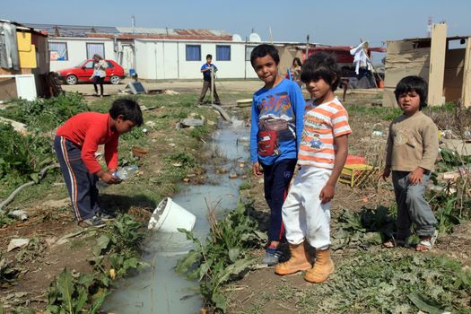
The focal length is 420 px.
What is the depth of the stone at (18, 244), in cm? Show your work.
Edges: (7, 246), (29, 239)
True span ≈ 20.6 cm
Span in the image = √((29 − 7)² + (246 − 239)²) = 23 px
Distance = focal length × true span ÷ span in the image = 420 × 20.6 ÷ 23 = 376.2 cm
